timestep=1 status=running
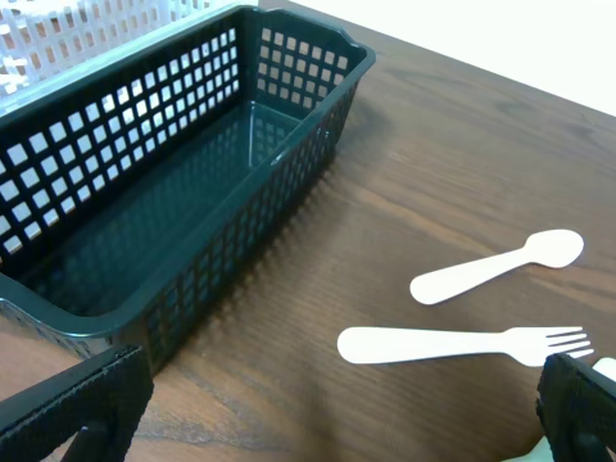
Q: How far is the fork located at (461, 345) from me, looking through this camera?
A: around 254 mm
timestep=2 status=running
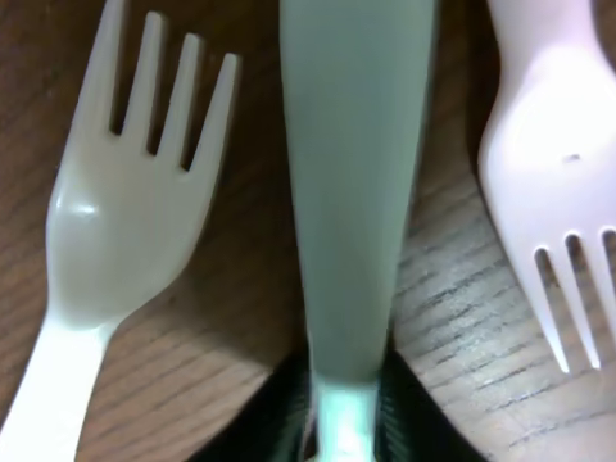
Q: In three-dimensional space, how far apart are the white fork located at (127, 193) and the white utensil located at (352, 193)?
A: around 42 mm
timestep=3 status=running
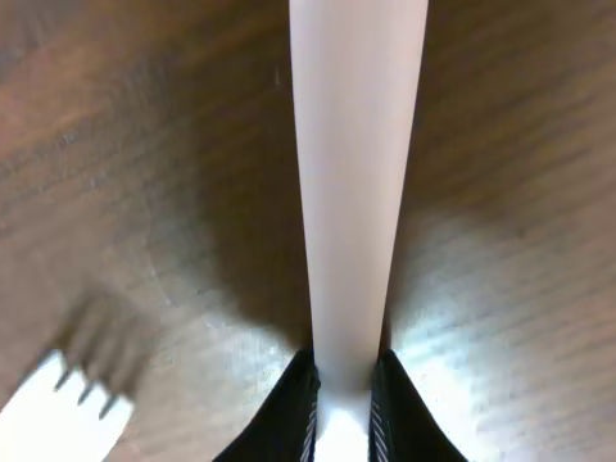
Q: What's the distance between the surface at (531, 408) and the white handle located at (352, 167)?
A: around 74 mm
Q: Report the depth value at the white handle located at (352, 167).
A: around 77 mm
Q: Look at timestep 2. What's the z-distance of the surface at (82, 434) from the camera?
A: around 111 mm
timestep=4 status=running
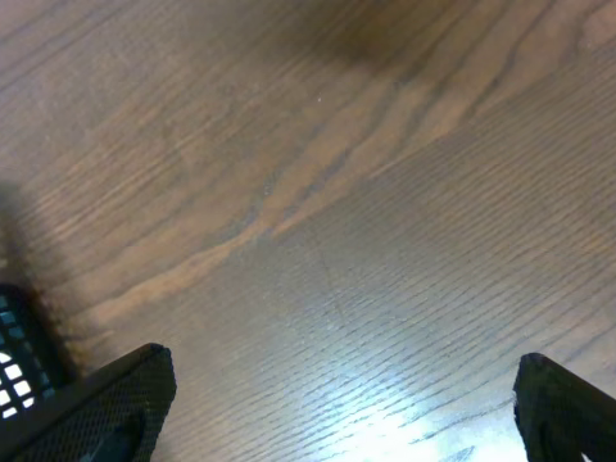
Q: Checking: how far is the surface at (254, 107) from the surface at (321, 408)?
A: around 206 mm
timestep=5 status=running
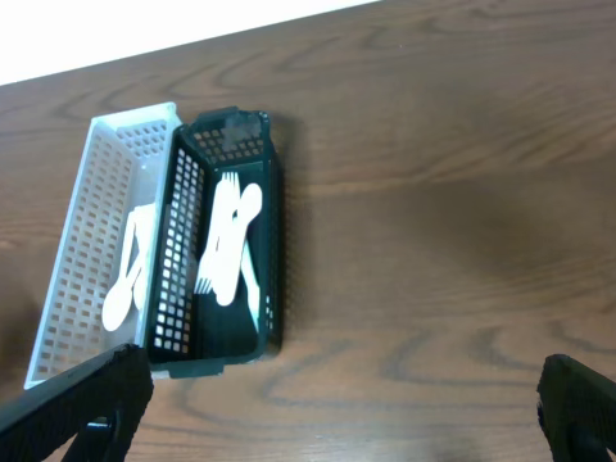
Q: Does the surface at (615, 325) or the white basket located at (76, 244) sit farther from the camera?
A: the white basket located at (76, 244)
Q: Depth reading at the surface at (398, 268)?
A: around 465 mm
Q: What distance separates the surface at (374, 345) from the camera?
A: around 438 mm
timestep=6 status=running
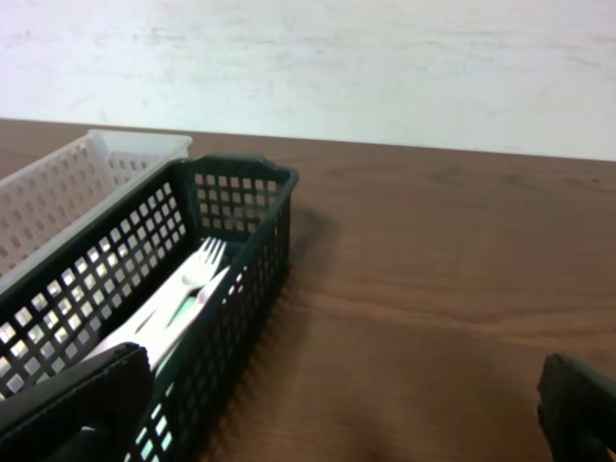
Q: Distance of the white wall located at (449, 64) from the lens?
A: around 519 mm
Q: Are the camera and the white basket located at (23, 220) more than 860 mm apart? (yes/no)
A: no
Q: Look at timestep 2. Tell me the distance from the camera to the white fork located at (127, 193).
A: around 80 mm
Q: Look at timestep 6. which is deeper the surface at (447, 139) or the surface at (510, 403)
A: the surface at (447, 139)
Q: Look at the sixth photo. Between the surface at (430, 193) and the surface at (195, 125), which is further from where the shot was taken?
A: the surface at (195, 125)
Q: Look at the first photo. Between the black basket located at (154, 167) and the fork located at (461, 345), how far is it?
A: around 251 mm
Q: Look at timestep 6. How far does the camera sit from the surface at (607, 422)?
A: around 68 mm
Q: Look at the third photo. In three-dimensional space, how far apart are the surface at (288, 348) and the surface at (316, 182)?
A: around 41 mm
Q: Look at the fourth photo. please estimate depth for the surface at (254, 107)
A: around 278 mm
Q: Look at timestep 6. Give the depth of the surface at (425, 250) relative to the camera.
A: around 396 mm
